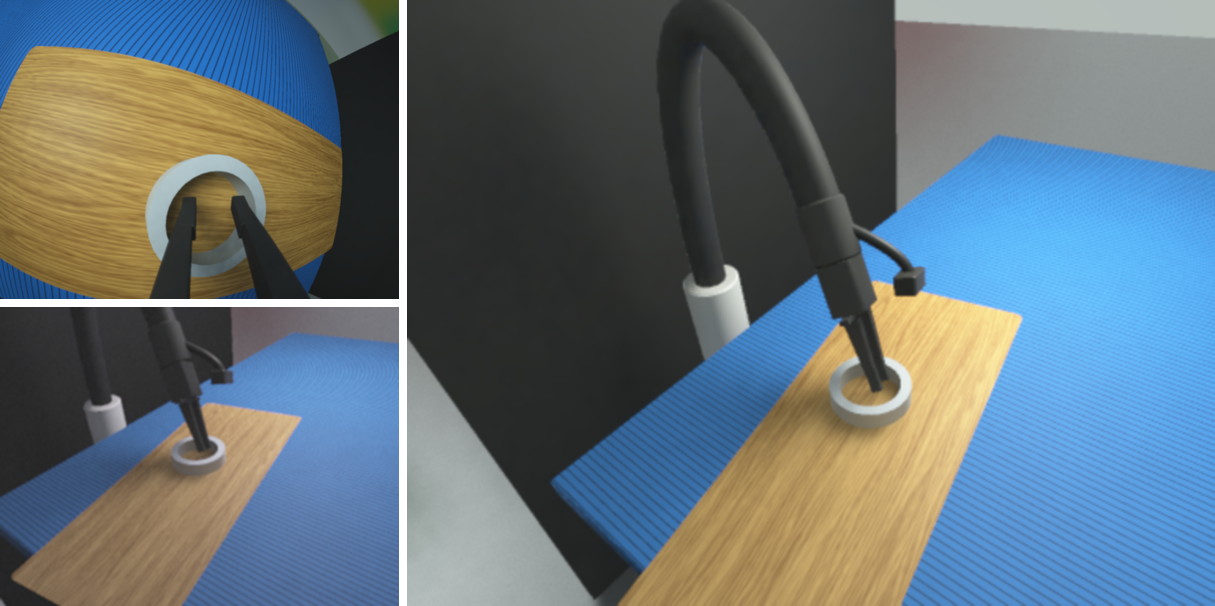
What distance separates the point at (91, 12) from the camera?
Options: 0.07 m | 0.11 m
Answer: 0.11 m
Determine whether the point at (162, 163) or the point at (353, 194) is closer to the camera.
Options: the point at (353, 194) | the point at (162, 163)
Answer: the point at (162, 163)
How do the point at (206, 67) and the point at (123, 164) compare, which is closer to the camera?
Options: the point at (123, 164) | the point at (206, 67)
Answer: the point at (123, 164)
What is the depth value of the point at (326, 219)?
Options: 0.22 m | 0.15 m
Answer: 0.22 m
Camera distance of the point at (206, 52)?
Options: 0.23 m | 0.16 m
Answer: 0.16 m
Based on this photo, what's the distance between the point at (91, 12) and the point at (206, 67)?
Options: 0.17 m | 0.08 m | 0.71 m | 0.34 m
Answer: 0.17 m
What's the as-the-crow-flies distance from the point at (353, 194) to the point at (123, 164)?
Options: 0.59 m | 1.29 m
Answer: 0.59 m
